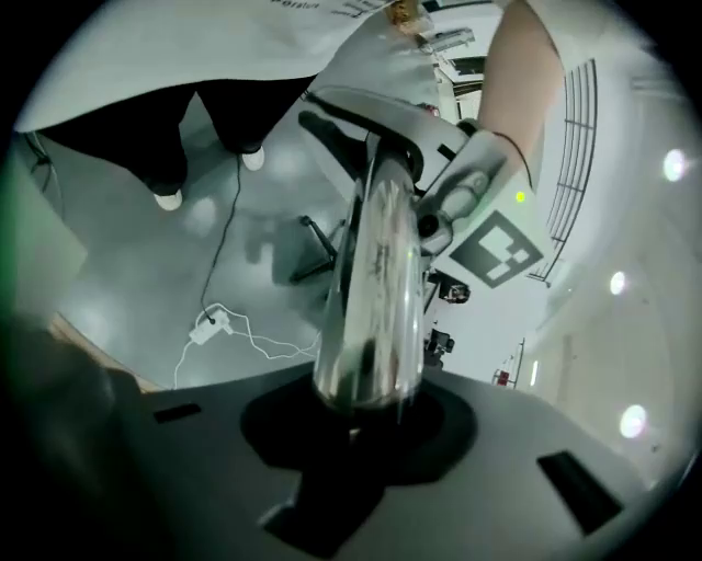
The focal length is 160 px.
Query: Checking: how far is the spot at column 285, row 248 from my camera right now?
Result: About 39.6 in
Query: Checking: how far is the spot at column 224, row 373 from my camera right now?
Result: About 32.2 in
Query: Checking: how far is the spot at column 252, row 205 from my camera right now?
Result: About 30.9 in
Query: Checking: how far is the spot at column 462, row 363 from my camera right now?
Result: About 133.6 in
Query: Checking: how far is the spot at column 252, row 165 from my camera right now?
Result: About 27.9 in
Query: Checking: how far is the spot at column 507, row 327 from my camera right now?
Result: About 134.9 in
